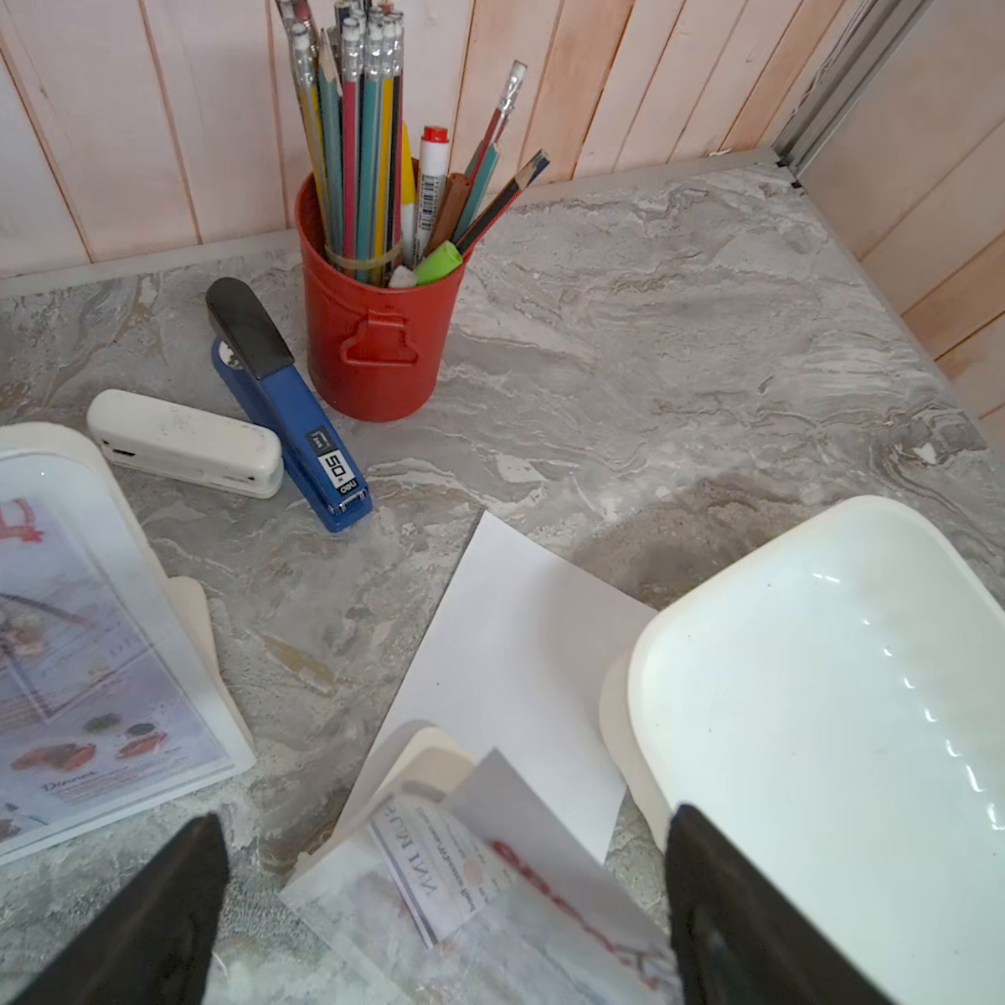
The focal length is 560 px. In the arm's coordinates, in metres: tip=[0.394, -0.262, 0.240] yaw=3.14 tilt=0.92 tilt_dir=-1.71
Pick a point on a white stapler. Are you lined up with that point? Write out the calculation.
White stapler: at (185, 444)
Spot straight below the gripper: (371, 809)
Offset right in the image ≈ -0.111 m
Offset up in the image ≈ 0.167 m
Image right, in the arm's axes = (cos(yaw), sin(yaw)) = (cos(3.14), sin(3.14)) = (-1.000, 0.002)
Image up, in the arm's axes = (-sin(yaw), cos(yaw)) = (-0.002, -1.000)
Move = offset right × image right + offset up × image up = -0.111 × (-1.000, 0.002) + 0.167 × (-0.002, -1.000) = (0.111, -0.167) m
Target = tip + move = (0.394, -0.262) + (0.111, -0.167) = (0.505, -0.429) m
Length of the move = √(0.111² + (-0.167)²) = 0.201 m
Lined up (within 0.02 m)? 0.201 ≥ 0.02, so no
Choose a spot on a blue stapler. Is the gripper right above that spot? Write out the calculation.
Blue stapler: at (288, 409)
Spot straight below the gripper: (371, 809)
Offset right in the image ≈ -0.059 m
Offset up in the image ≈ 0.189 m
Image right, in the arm's axes = (cos(yaw), sin(yaw)) = (cos(3.14), sin(3.14)) = (-1.000, 0.002)
Image up, in the arm's axes = (-sin(yaw), cos(yaw)) = (-0.002, -1.000)
Move = offset right × image right + offset up × image up = -0.059 × (-1.000, 0.002) + 0.189 × (-0.002, -1.000) = (0.059, -0.189) m
Target = tip + move = (0.394, -0.262) + (0.059, -0.189) = (0.453, -0.451) m
Length of the move = √(0.059² + (-0.189)²) = 0.198 m
Lined up (within 0.02 m)? 0.198 ≥ 0.02, so no
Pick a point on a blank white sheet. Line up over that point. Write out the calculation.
Blank white sheet: at (507, 663)
Spot straight below the gripper: (371, 809)
Offset right in the image ≈ 0.076 m
Offset up in the image ≈ 0.071 m
Image right, in the arm's axes = (cos(yaw), sin(yaw)) = (cos(3.14), sin(3.14)) = (-1.000, 0.002)
Image up, in the arm's axes = (-sin(yaw), cos(yaw)) = (-0.002, -1.000)
Move = offset right × image right + offset up × image up = 0.076 × (-1.000, 0.002) + 0.071 × (-0.002, -1.000) = (-0.076, -0.071) m
Target = tip + move = (0.394, -0.262) + (-0.076, -0.071) = (0.318, -0.333) m
Length of the move = √((-0.076)² + (-0.071)²) = 0.104 m
Lined up already (within 0.02 m)? 0.104 ≥ 0.02, so no
